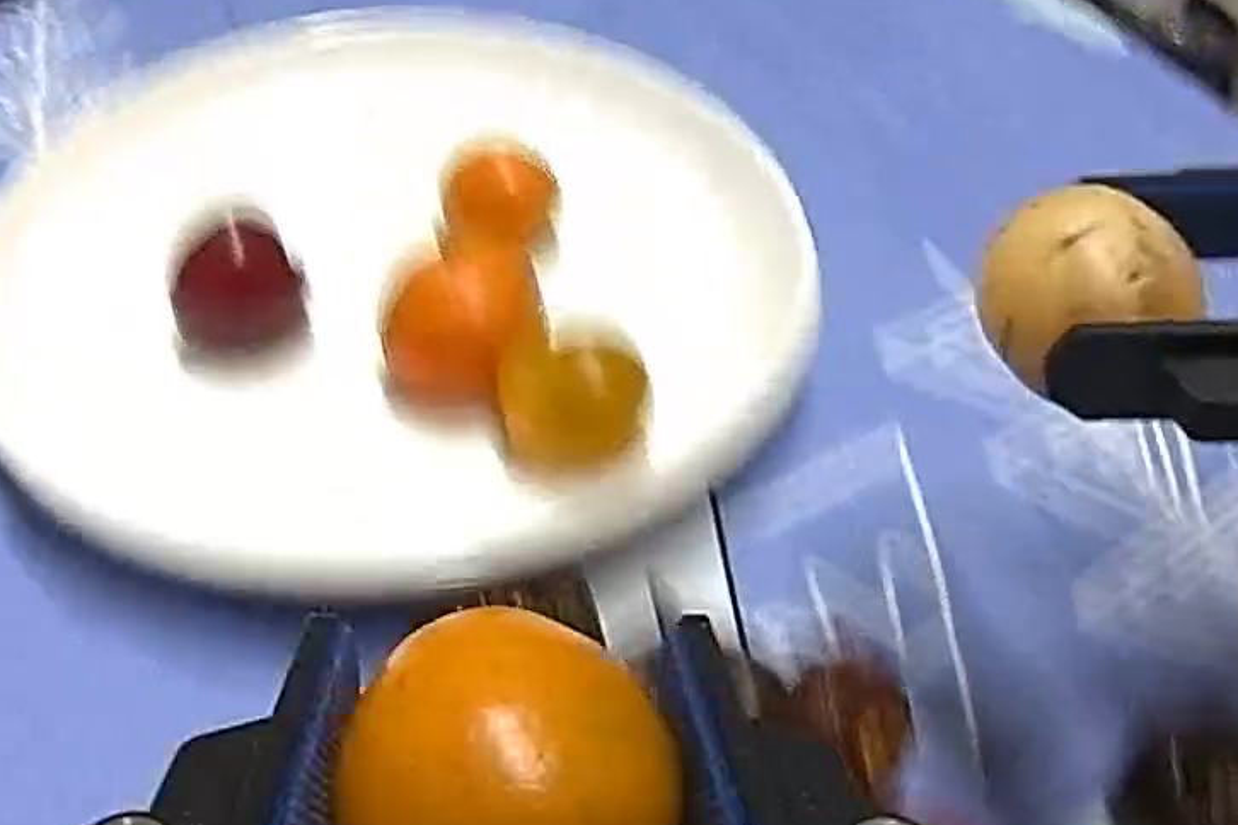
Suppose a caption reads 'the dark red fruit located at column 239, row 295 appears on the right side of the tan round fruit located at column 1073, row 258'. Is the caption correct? No
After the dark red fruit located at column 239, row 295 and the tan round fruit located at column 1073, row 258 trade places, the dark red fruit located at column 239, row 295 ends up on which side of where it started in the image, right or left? Right
